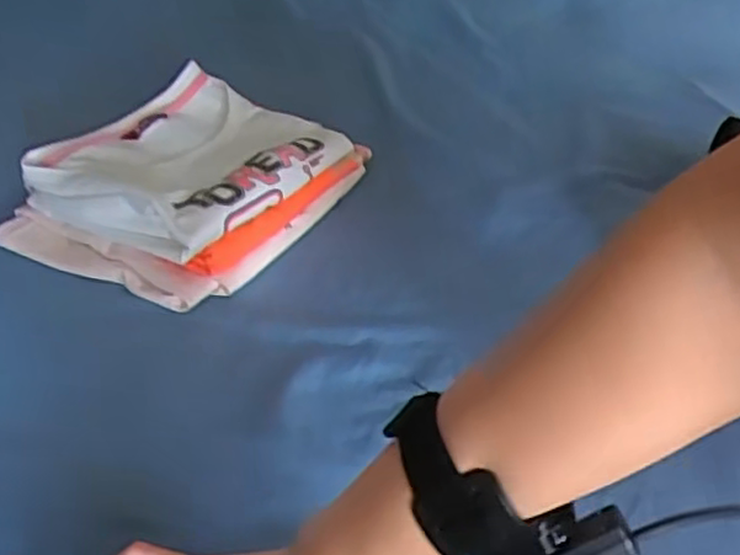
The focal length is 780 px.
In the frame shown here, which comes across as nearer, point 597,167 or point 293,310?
point 293,310

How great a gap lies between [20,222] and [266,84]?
632 mm

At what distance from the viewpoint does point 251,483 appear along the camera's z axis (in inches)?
18.95

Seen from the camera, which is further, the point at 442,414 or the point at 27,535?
the point at 27,535

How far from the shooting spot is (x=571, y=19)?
3.880ft

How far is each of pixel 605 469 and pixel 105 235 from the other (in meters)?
0.48

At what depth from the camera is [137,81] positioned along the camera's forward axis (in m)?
1.33

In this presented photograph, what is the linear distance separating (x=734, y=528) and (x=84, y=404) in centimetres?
42.0

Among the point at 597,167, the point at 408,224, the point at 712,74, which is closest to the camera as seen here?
the point at 408,224

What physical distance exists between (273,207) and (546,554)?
414 mm

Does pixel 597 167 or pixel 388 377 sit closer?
pixel 388 377

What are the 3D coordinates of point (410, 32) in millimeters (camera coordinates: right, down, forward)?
(57, -345, 1092)

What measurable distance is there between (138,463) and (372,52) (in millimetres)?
730

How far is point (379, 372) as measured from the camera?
558 mm

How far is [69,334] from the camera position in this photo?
593 millimetres

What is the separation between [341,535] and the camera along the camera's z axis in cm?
31.6

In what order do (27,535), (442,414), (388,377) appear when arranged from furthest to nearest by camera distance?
(388,377) → (27,535) → (442,414)

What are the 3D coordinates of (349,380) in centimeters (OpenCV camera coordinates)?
(-1.5, 7.3, 55.4)

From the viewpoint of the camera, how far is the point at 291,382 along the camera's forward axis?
55.2 cm

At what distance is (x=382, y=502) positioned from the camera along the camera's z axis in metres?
0.30

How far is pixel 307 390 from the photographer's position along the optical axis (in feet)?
1.79

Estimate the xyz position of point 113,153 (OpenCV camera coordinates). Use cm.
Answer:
(-22.4, -10.9, 68.2)

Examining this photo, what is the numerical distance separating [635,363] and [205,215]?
0.42 m
